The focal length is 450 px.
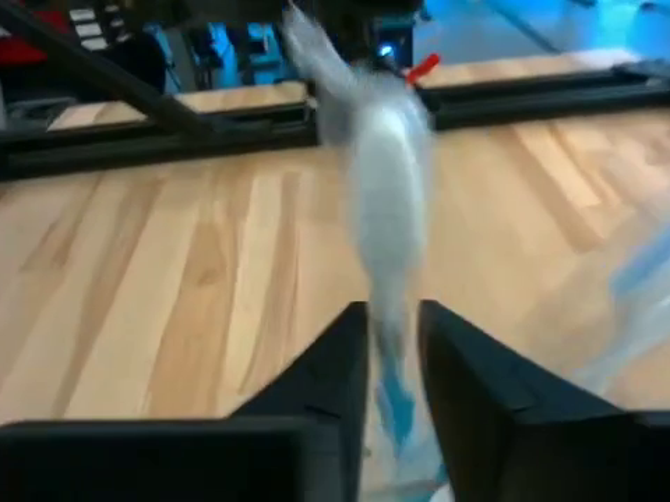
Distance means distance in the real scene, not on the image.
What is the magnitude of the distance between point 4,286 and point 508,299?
365mm

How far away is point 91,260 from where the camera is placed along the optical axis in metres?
0.365

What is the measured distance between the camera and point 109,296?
331 millimetres

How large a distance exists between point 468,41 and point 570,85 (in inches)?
110.29

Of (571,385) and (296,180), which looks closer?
(571,385)

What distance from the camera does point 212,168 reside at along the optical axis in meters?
0.454

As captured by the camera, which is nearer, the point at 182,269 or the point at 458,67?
the point at 182,269

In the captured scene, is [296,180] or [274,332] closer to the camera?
[274,332]

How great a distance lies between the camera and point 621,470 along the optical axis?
0.037 metres

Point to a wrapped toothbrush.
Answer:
(385,166)

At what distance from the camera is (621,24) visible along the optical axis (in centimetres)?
291.9

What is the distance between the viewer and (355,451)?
75 mm

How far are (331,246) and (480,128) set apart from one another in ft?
0.731

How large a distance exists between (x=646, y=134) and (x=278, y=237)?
0.361 m

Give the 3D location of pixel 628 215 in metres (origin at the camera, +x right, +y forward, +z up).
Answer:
(0.225, 0.334, 0.027)

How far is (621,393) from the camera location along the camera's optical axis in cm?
23.0

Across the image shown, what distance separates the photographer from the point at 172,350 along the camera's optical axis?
0.287 metres

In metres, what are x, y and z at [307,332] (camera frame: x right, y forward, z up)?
(-0.017, 0.285, -0.051)
